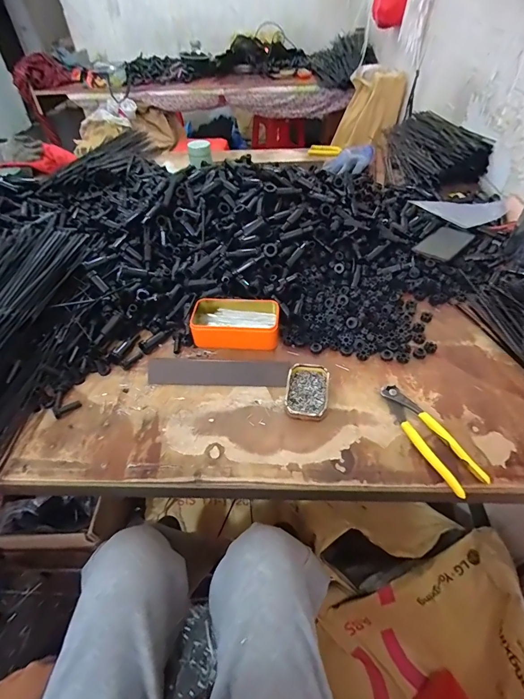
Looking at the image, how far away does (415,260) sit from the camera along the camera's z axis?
69.5 centimetres

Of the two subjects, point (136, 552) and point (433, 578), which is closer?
point (136, 552)

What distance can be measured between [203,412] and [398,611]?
2.507ft

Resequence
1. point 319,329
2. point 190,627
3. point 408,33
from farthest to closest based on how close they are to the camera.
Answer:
point 408,33 > point 190,627 > point 319,329

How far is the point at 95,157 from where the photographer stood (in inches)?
42.59

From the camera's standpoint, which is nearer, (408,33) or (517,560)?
(517,560)

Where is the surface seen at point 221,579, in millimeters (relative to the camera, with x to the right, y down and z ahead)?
(-54, 308, 478)

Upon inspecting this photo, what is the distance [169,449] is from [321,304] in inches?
13.32

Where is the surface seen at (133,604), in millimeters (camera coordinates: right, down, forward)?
(-154, 304, 425)

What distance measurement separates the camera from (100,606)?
425 mm

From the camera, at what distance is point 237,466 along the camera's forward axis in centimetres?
46.7

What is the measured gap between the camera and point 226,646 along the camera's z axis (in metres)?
0.419

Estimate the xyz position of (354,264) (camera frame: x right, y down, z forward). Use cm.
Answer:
(18.0, -16.6, 69.5)

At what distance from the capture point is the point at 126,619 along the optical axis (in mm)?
416

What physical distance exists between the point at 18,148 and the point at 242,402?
3.919ft

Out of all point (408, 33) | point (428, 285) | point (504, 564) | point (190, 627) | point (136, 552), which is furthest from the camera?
point (408, 33)

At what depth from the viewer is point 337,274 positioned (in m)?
0.683

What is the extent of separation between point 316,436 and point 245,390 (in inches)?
5.09

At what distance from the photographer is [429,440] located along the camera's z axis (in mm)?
472

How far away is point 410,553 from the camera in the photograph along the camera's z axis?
833 mm

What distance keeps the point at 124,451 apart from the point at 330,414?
0.947 feet

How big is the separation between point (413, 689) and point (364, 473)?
75.9 cm

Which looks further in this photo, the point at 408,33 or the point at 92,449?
the point at 408,33
